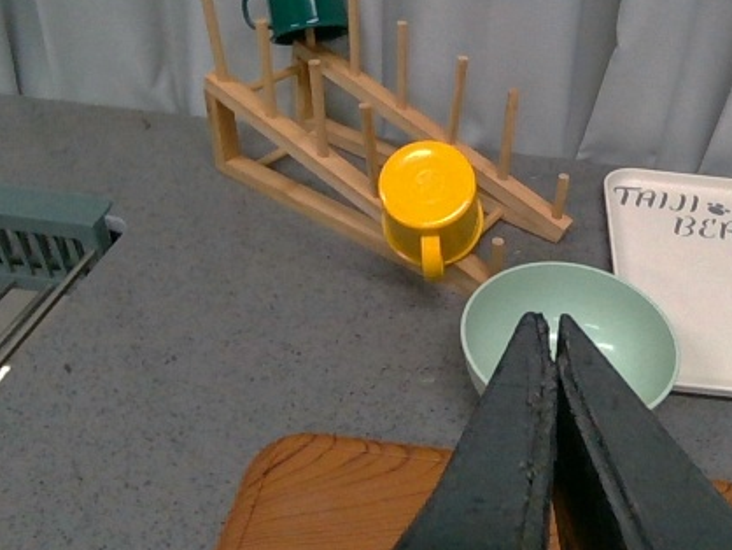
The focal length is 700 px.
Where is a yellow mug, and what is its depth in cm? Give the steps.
Location: (428, 183)
Edge pixels: (416, 142), (443, 269)
Apparent size = √((443 − 416)² + (269 − 142)²) = 130 px
Physical size ≈ 8.9 cm
Distance from the camera = focal length × physical size ÷ apparent size = 700 × 8.9 ÷ 130 = 47.9 cm
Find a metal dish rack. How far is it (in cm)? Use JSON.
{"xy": [0, 251], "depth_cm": 60.4}
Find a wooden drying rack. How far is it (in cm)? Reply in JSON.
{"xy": [307, 137], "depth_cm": 57.9}
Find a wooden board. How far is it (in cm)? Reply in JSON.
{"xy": [323, 507], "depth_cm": 37.8}
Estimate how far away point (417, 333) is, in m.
0.51
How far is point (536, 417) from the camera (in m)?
0.08
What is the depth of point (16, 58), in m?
0.75
